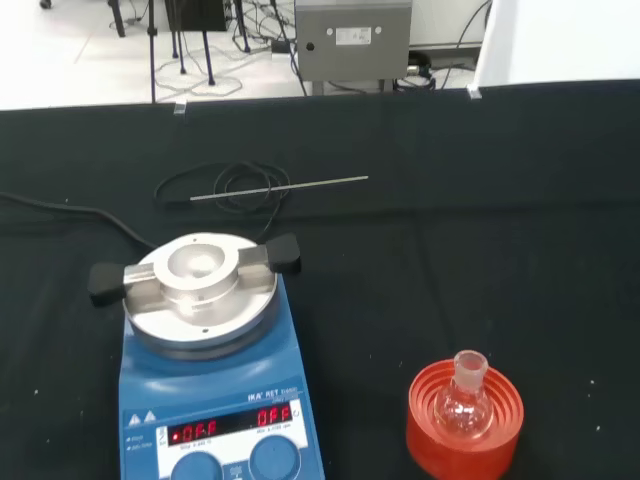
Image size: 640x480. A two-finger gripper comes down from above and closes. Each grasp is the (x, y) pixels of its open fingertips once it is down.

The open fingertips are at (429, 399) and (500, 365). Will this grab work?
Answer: Yes

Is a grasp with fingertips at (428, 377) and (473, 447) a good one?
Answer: No

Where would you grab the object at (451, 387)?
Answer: [[437, 395], [496, 373]]

